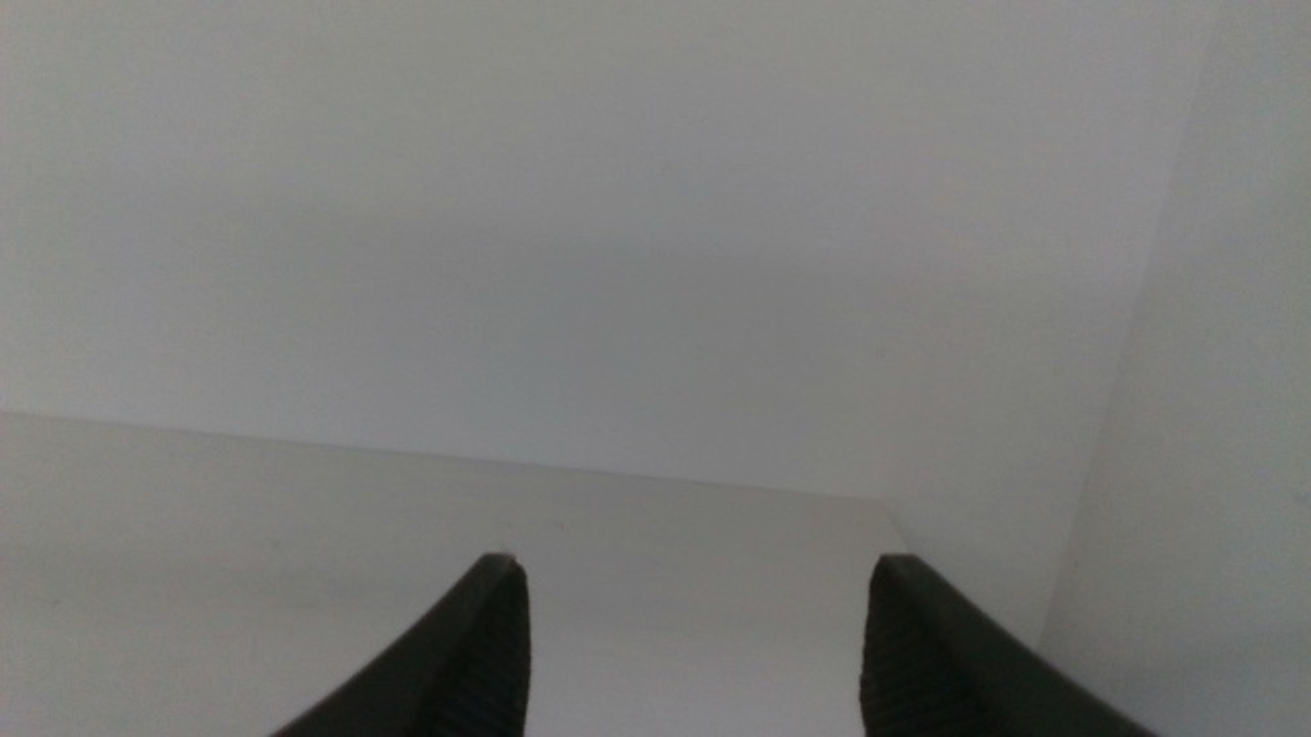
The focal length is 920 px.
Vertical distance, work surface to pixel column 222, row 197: 173 mm.
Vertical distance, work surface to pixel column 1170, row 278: 188 mm.
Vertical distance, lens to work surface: 277 mm.
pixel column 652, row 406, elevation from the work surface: 56 mm.
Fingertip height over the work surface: 211 mm.
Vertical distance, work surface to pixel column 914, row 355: 114 mm.
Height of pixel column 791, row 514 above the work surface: 0 mm.
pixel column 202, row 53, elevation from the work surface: 263 mm.
